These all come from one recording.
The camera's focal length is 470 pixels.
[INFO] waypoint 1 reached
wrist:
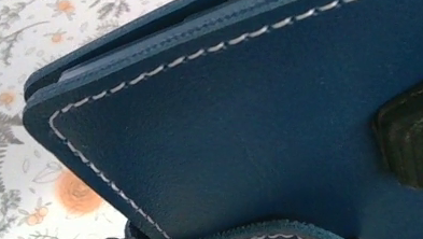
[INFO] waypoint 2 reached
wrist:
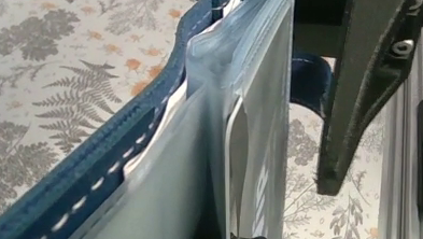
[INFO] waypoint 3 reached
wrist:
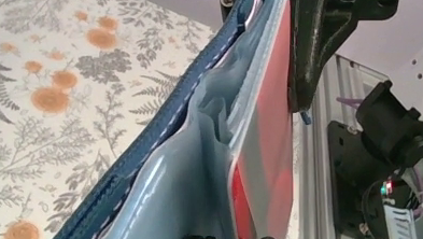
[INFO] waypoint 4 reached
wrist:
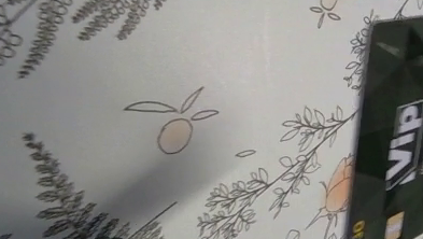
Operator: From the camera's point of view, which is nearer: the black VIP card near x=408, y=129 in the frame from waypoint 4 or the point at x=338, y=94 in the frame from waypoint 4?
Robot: the point at x=338, y=94 in the frame from waypoint 4
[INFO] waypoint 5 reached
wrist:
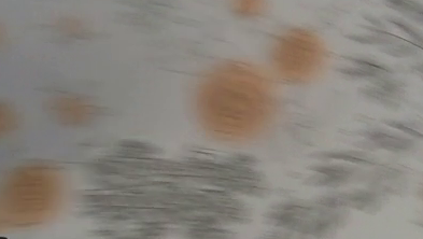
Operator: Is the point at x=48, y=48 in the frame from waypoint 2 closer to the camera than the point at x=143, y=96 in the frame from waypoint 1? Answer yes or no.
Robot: no
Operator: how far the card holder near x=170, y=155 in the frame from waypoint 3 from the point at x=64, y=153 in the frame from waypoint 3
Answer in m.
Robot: 0.436 metres
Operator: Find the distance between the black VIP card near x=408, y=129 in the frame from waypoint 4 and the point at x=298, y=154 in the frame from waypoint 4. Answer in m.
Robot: 0.050 metres
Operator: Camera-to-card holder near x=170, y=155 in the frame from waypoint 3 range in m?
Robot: 0.083 metres
